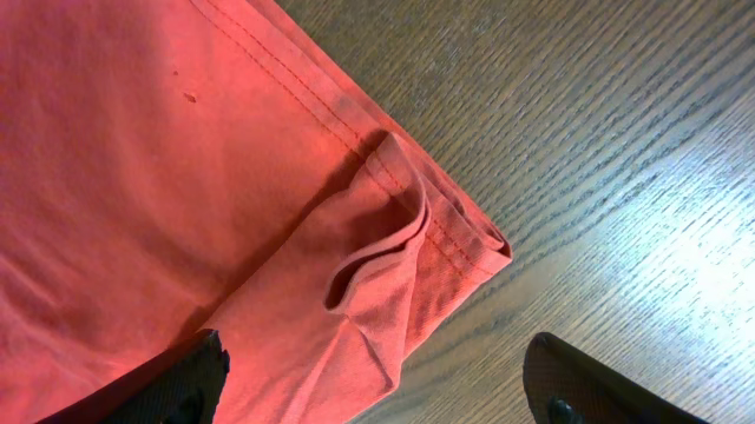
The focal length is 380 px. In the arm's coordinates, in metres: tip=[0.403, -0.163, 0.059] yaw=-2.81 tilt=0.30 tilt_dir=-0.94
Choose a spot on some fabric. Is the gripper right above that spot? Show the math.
Fabric: at (227, 204)
Going straight down, the gripper lands at: (386, 283)
Error right in the picture ~ -0.069 m
Error up in the picture ~ 0.028 m
Picture right, in the arm's axes = (cos(yaw), sin(yaw)) = (cos(-2.81), sin(-2.81)) = (-0.946, -0.326)
Picture up, in the arm's axes = (-sin(yaw), cos(yaw)) = (0.326, -0.946)
Move = error right * picture right + error up * picture up = -0.069 * (-0.946, -0.326) + 0.028 * (0.326, -0.946) = (0.074, -0.004) m
Goal = tip + move = (0.403, -0.163) + (0.074, -0.004) = (0.477, -0.167) m
Length of the move = sqrt(0.074**2 + (-0.004)**2) = 0.074 m
Lined up (within 0.02 m)? 0.074 >= 0.02, so no
